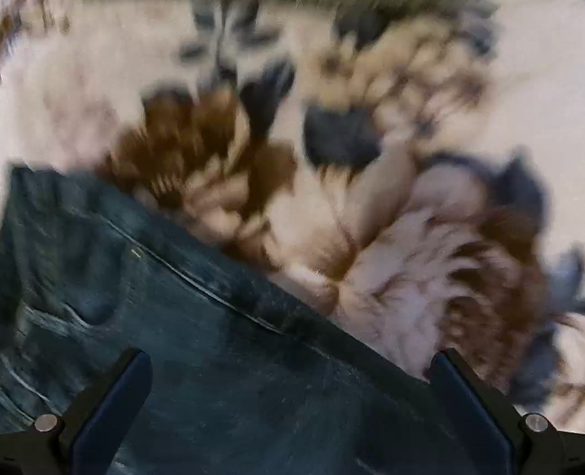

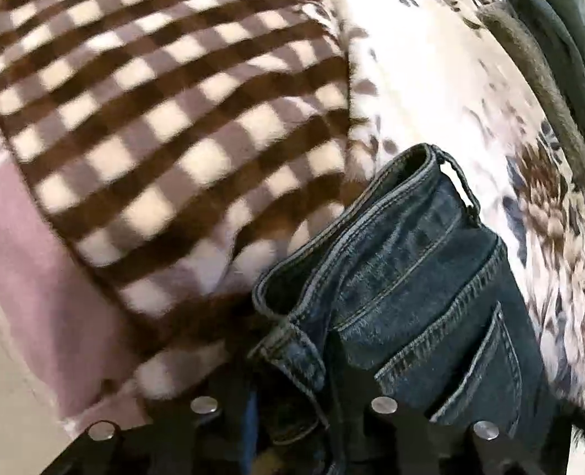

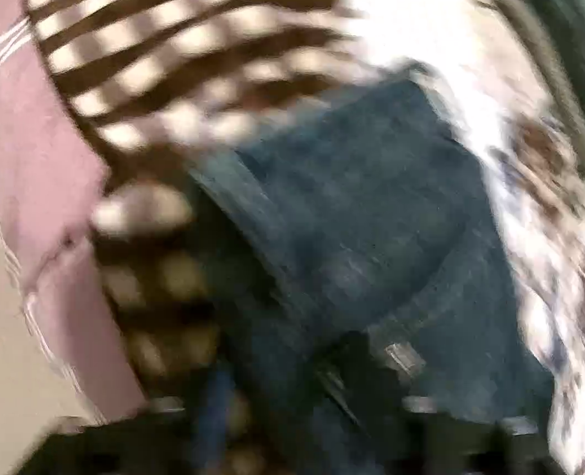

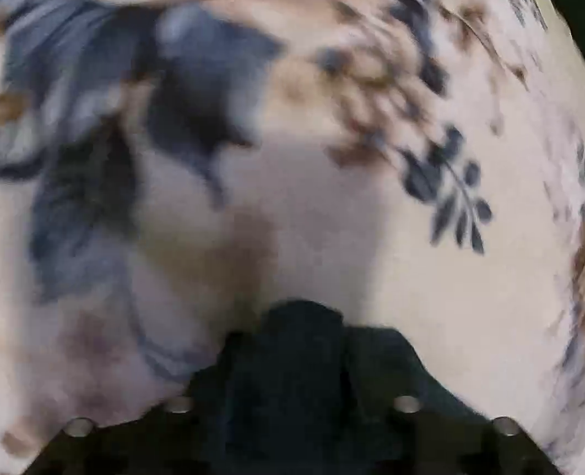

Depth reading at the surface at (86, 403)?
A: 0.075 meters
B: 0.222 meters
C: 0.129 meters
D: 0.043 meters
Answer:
A
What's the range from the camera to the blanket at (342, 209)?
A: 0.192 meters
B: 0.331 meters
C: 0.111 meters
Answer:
C
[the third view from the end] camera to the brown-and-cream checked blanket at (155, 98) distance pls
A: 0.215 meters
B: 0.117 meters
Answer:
B
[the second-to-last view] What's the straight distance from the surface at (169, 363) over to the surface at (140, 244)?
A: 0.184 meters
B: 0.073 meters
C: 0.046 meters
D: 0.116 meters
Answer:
C
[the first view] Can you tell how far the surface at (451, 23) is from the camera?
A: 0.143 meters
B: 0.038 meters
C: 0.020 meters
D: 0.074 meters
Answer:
A
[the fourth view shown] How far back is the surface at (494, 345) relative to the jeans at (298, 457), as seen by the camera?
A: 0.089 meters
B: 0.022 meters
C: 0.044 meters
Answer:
A
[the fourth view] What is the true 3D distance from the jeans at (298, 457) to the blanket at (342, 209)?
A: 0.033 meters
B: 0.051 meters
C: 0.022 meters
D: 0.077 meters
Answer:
D
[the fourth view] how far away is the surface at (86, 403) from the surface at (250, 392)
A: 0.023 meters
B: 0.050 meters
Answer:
B
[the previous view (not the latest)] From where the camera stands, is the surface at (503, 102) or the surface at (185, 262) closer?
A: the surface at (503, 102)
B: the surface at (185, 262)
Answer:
B
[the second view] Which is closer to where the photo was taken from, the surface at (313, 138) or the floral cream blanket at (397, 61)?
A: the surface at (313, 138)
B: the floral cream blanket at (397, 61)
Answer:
A
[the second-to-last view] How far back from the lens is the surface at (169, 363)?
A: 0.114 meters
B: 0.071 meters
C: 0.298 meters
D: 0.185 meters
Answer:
A
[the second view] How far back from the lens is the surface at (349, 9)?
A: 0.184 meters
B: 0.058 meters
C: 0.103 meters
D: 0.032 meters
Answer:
A
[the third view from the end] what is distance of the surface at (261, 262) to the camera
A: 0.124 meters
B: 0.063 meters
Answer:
A
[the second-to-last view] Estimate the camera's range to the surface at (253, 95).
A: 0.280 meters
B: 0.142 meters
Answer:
B
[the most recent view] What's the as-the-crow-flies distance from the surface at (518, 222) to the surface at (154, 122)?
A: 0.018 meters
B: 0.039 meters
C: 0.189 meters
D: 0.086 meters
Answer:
C
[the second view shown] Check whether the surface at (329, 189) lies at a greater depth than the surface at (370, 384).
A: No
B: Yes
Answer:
B
